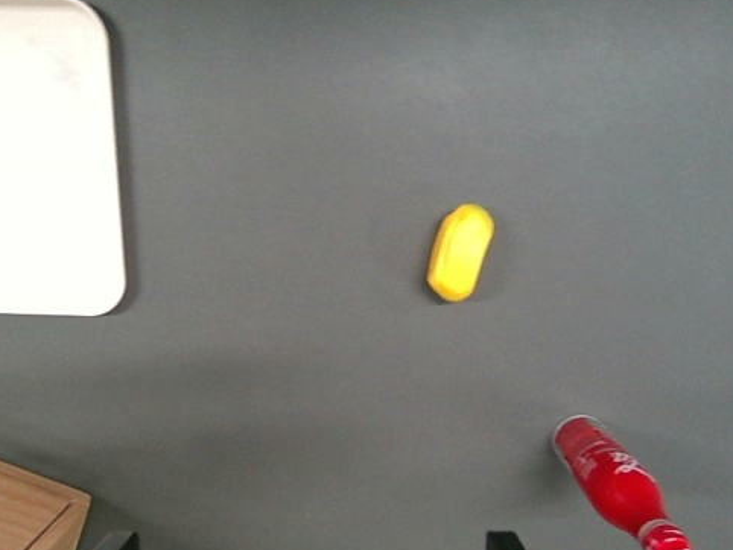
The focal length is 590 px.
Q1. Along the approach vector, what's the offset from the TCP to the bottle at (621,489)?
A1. 0.280 m from the fingertips.

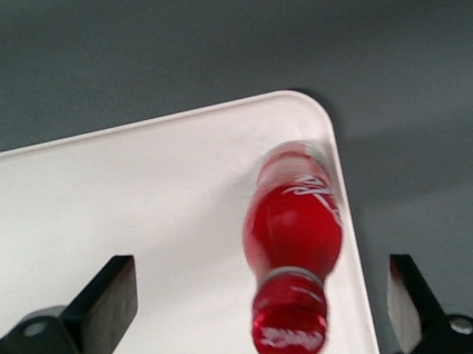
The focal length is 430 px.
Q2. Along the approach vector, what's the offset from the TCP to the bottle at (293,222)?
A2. 0.043 m from the fingertips.

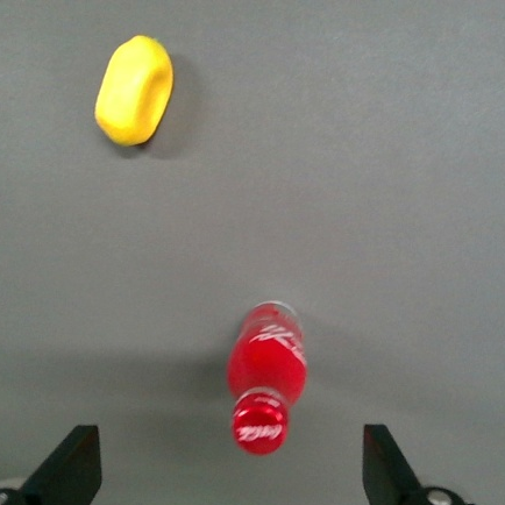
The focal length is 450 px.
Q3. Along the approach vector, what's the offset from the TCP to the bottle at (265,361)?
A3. 0.098 m from the fingertips.

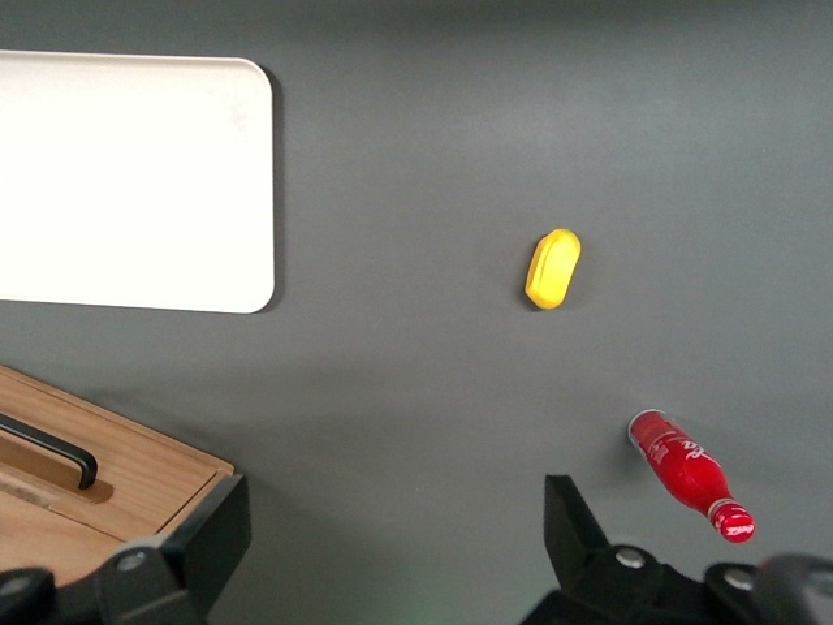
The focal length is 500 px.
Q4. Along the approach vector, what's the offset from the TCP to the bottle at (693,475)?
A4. 0.275 m from the fingertips.

